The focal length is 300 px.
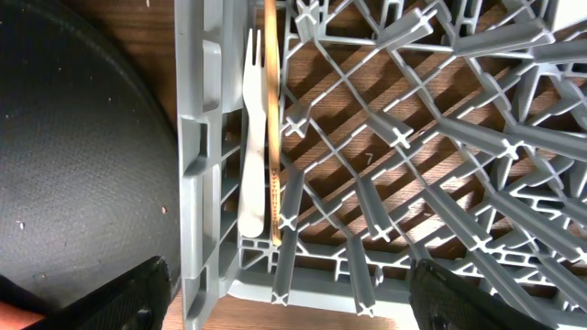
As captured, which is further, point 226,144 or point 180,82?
point 226,144

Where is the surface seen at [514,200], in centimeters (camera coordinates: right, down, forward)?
(16.6, 2.7, 21.9)

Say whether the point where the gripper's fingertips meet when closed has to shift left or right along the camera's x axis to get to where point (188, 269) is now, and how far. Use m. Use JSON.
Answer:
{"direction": "left", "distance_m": 0.061}

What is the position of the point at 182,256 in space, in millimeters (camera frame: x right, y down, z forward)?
(-64, 54, 176)

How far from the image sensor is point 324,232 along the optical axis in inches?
10.79

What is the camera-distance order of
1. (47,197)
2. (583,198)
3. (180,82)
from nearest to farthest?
(180,82)
(583,198)
(47,197)

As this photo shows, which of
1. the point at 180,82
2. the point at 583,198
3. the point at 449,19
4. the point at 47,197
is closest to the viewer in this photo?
the point at 180,82

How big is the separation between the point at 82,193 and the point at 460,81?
350 mm

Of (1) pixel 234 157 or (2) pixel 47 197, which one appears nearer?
(1) pixel 234 157

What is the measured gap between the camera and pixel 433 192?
0.225m

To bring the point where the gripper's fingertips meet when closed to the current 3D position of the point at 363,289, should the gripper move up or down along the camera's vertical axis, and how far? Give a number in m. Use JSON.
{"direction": "down", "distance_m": 0.047}

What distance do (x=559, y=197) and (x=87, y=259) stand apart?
433 mm

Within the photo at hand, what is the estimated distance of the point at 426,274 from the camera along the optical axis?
0.279ft

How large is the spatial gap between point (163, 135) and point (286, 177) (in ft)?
0.374

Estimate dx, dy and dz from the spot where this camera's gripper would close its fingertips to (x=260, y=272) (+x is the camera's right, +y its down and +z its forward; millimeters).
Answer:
(-27, 65, 180)

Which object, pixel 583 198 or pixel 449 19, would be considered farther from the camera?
pixel 583 198

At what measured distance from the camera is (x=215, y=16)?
0.550 feet

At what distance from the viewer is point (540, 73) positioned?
0.669ft

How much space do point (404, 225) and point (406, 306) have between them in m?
0.069

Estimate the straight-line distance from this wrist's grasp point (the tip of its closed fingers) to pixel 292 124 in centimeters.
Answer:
8.0

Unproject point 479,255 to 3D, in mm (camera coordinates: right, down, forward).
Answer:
(157, 76, 246)

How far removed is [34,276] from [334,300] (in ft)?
1.057

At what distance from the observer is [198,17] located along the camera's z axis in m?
0.142

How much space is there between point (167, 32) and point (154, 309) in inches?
8.67

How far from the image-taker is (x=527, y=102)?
0.688ft

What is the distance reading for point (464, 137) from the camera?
7.20 inches

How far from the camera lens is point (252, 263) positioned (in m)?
0.273
